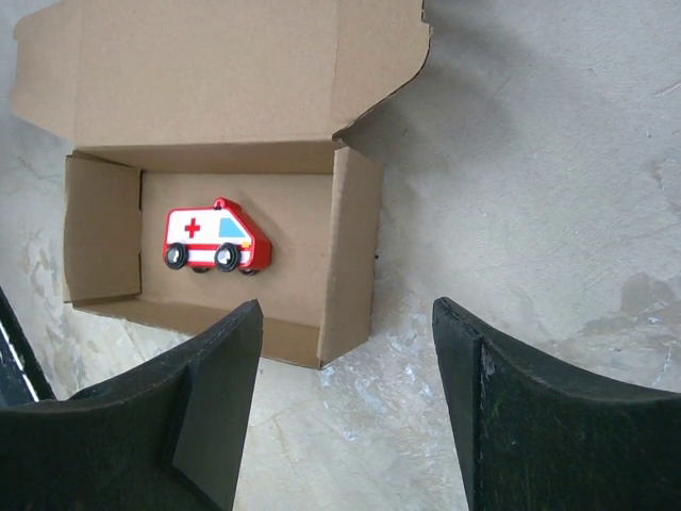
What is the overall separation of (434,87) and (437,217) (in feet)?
0.212

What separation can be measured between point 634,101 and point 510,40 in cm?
6.0

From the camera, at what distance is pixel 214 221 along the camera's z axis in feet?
0.796

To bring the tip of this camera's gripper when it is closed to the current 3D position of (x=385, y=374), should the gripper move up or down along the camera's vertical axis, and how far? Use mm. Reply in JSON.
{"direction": "down", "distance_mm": 44}

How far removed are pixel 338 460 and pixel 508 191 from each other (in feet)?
0.560

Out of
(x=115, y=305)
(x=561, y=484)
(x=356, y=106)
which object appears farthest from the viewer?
(x=115, y=305)

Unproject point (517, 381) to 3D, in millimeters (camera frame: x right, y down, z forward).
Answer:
(31, 22, 75)

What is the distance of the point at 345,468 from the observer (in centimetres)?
23.3

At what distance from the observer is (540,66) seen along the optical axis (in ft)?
0.614

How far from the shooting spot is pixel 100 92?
23.2cm

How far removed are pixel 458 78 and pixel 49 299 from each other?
13.96 inches

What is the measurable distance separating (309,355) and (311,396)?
57 millimetres

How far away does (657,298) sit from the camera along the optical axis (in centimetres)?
17.1

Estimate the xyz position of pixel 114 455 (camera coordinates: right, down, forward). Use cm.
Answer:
(-3.3, 2.8, 5.9)

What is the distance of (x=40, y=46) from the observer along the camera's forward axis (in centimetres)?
24.6

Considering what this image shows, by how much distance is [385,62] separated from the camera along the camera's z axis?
0.508 ft

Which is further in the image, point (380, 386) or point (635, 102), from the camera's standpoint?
point (380, 386)

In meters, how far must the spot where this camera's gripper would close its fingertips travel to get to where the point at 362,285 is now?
0.058

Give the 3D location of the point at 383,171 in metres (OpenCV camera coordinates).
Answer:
(0.019, -0.047, 0.219)

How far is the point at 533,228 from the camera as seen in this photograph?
0.190 meters

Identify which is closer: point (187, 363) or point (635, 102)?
point (187, 363)

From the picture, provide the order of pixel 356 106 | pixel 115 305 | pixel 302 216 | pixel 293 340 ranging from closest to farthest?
pixel 356 106 → pixel 293 340 → pixel 302 216 → pixel 115 305

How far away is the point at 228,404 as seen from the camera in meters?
0.107

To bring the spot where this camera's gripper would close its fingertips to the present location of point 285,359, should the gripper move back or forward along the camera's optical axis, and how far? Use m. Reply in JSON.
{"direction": "forward", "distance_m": 0.040}

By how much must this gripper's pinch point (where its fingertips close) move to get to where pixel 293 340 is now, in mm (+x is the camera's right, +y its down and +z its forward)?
(-27, 25, 67)

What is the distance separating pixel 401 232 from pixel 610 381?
0.485 feet
